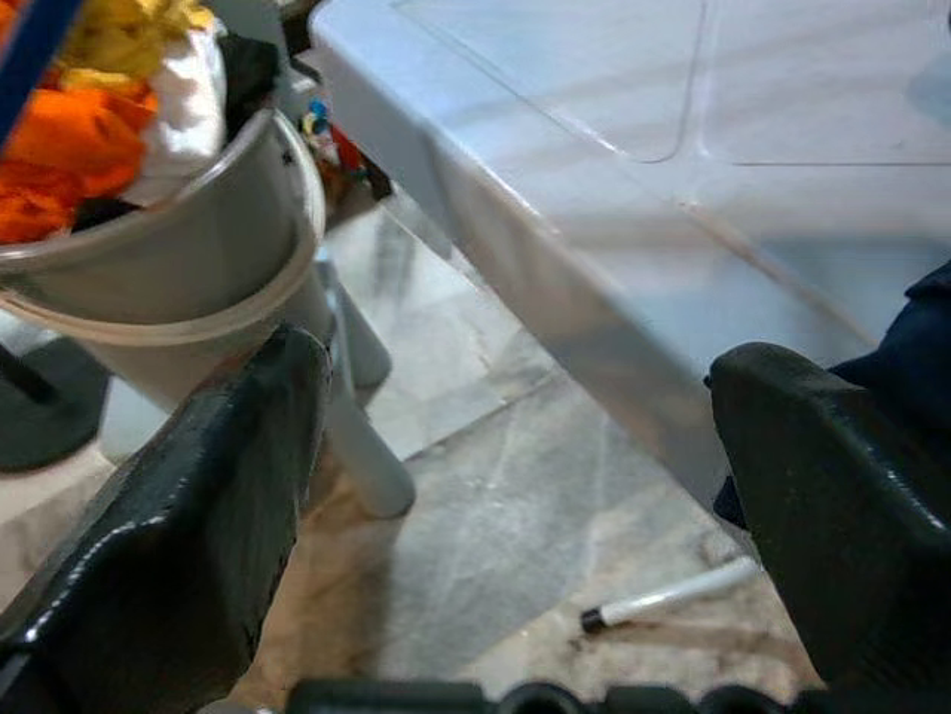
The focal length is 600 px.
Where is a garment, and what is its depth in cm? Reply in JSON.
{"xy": [183, 140], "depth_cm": 46.2}
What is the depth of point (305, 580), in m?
0.84
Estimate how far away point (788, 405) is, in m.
0.08
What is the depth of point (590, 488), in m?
0.87
